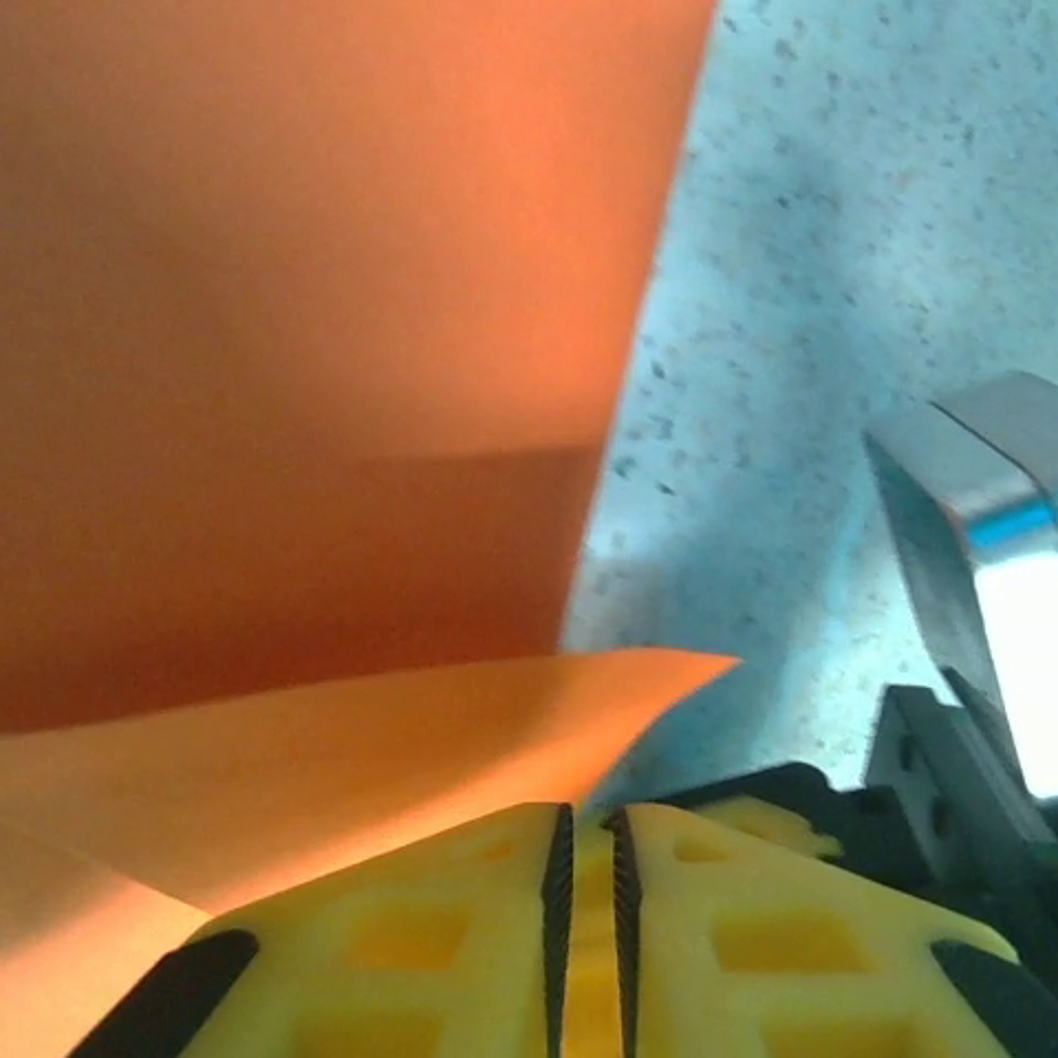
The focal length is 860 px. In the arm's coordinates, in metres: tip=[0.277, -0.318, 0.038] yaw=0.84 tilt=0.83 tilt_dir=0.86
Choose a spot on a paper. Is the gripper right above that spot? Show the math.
Paper: at (274, 331)
Where the gripper would land: (458, 747)
Error right in the picture ≈ -0.012 m
Error up in the picture ≈ 0.052 m
Picture right, in the arm's axes = (cos(yaw), sin(yaw)) = (cos(0.84), sin(0.84)) = (0.667, 0.745)
Picture up, in the arm's axes = (-sin(yaw), cos(yaw)) = (-0.745, 0.667)
Move = error right × picture right + error up × picture up = -0.012 × (0.667, 0.745) + 0.052 × (-0.745, 0.667) = (-0.047, 0.026) m
Goal = tip + move = (0.277, -0.318) + (-0.047, 0.026) = (0.230, -0.292) m
Length of the move = √((-0.047)² + 0.026²) = 0.054 m
Lined up (within 0.02 m)? 0.054 ≥ 0.02, so no
